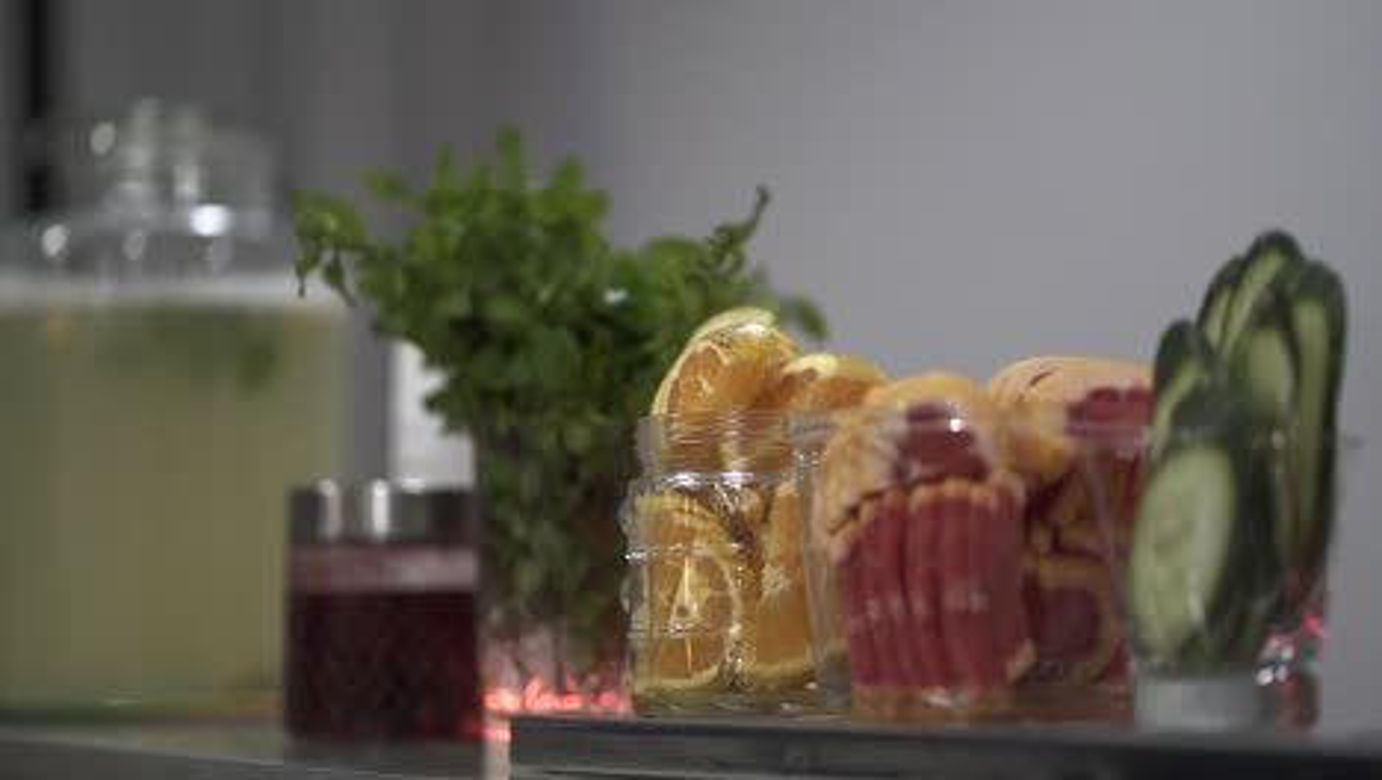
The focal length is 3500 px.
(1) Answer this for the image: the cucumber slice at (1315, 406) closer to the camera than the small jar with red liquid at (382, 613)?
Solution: yes
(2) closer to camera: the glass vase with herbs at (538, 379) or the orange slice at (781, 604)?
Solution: Should be the orange slice.
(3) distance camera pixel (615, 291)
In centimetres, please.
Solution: Roughly 156.7 centimetres from the viewpoint.
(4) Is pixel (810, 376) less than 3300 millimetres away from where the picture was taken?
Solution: yes
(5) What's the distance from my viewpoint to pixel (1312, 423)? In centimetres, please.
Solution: 120.4 centimetres from the camera.
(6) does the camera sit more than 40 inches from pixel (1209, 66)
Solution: yes
